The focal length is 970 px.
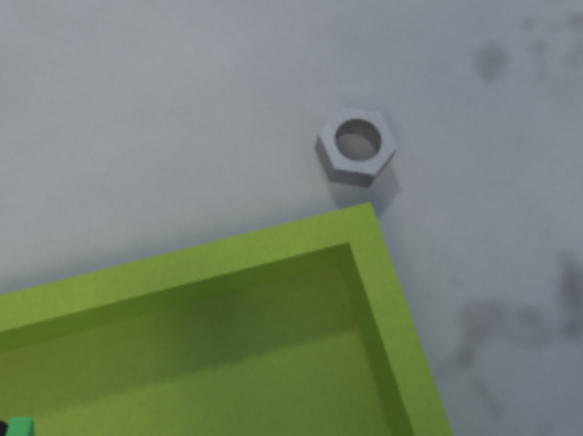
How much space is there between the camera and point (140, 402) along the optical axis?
0.536 ft

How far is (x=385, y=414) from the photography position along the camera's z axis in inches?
6.58

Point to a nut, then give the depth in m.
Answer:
(365,129), 0.184 m

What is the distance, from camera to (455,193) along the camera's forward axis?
0.18 m

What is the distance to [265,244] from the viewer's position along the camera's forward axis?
0.16m

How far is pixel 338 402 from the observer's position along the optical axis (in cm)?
16.7

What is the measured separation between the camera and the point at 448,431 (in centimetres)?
15.4
